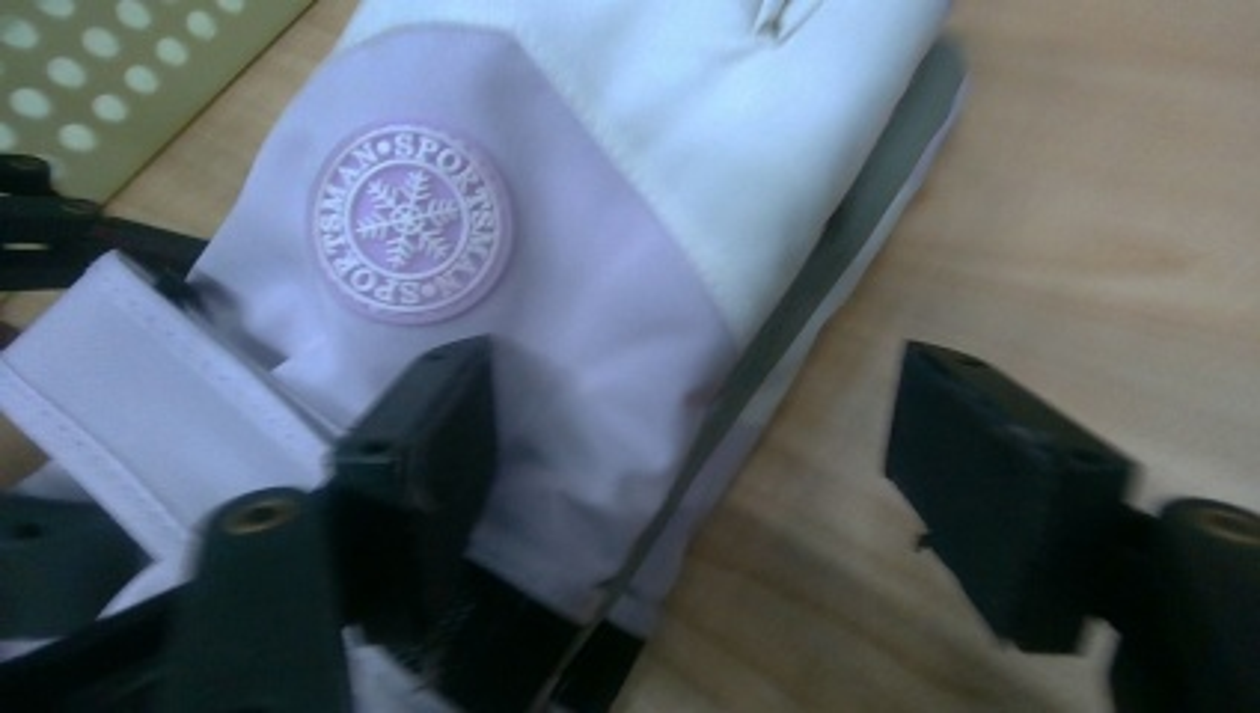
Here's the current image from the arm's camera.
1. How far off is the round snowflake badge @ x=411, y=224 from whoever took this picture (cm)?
~10.4 centimetres
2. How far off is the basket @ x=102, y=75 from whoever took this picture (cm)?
~22.3 centimetres
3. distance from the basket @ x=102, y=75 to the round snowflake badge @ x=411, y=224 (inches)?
~8.0 inches
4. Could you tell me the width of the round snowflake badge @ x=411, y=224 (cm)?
~3.3 centimetres
